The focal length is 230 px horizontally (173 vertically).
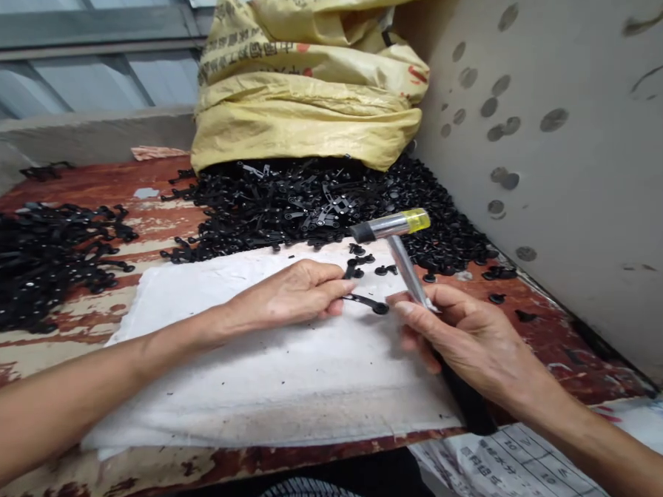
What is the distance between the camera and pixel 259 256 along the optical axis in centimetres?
31.9

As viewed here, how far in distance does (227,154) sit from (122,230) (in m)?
0.253

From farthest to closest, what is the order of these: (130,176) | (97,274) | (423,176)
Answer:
(130,176) → (423,176) → (97,274)

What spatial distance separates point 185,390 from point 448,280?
1.112ft

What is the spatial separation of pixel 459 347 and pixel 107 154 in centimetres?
90.2

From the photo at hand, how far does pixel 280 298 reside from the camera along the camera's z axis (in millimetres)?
161

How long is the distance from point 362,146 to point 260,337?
1.267 feet

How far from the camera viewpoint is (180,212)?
438 millimetres

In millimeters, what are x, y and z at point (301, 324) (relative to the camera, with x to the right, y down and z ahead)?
(-33, 112, 249)

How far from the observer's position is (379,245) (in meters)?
0.335

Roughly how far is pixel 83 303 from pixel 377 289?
395 millimetres

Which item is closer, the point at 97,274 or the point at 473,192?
the point at 97,274

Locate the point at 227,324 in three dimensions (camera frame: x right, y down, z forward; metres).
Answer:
(-0.070, 0.068, 0.145)

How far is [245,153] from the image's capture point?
1.258ft

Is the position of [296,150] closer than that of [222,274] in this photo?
No

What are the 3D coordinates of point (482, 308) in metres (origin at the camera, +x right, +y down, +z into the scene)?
(0.109, 0.058, 0.174)

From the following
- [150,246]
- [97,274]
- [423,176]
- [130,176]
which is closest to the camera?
[97,274]

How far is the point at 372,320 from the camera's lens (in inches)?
9.94

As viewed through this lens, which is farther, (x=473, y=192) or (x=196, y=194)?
(x=196, y=194)

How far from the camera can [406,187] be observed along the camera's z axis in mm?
436

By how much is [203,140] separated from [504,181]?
19.91 inches

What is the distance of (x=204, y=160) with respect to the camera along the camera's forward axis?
41.5 centimetres

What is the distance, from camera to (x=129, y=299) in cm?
29.2
